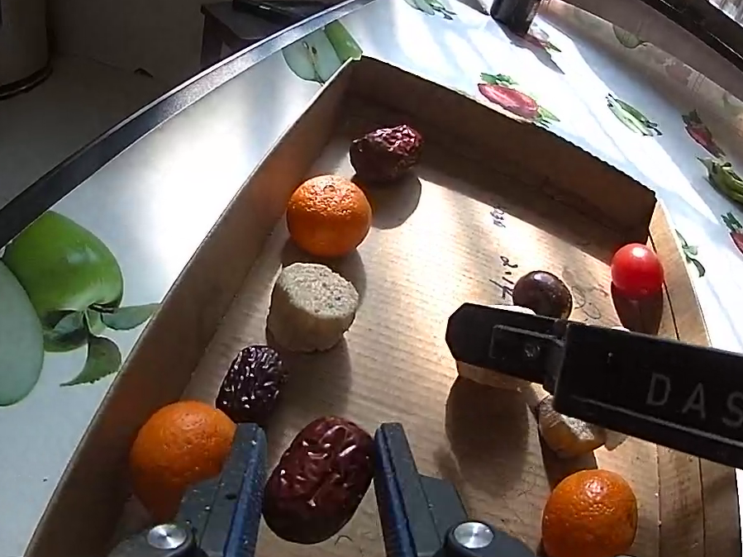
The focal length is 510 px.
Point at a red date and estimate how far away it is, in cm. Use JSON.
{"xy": [321, 478], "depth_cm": 10.6}
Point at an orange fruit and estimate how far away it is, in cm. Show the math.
Position in the image: (330, 213)
Opposite edges: (286, 216), (371, 216)
Size in the image = 371 - 286 = 85 px
True size ~ 3.3 cm
Depth = focal length * true size / size in the image = 510 * 3.3 / 85 = 19.8 cm
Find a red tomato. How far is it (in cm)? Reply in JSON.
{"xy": [637, 273], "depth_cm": 22.3}
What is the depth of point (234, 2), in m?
1.075
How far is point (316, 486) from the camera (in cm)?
10.5
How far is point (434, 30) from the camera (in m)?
0.435
